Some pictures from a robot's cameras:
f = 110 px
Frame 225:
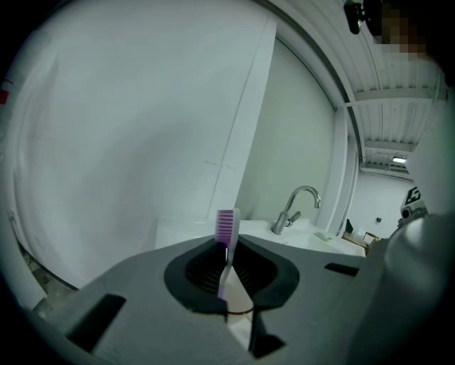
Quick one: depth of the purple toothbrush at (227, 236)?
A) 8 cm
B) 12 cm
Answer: A
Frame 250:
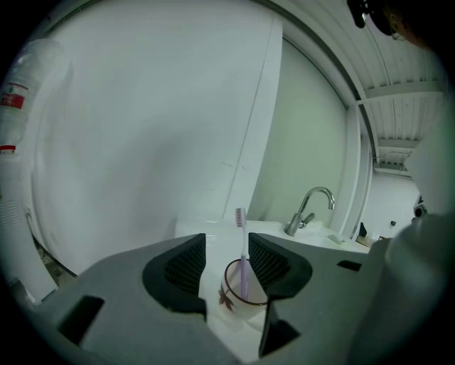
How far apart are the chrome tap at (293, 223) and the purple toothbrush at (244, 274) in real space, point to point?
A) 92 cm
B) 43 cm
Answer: B
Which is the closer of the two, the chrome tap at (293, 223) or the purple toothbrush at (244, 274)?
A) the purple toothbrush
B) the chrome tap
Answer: A
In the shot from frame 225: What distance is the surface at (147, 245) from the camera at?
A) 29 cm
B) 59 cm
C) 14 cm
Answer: A
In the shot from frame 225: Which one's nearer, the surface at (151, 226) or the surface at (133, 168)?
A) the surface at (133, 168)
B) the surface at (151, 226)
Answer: A
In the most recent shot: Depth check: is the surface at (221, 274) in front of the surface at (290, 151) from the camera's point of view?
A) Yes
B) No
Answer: A
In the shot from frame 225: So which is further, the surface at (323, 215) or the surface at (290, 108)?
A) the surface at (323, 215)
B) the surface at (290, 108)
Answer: A
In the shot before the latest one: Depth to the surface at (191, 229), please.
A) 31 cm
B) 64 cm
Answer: A
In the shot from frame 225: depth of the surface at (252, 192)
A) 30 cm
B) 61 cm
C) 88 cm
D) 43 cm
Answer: B
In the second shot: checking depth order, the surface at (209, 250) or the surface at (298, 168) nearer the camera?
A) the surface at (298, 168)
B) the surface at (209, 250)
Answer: B
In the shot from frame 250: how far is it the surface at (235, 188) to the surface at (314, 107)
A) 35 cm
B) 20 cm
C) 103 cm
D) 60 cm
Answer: C
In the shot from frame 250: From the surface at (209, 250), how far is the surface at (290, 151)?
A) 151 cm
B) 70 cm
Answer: B
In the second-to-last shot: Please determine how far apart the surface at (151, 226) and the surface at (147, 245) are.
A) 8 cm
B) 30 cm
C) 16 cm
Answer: A
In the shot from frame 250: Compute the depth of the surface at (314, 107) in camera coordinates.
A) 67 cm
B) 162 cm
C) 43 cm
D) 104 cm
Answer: A
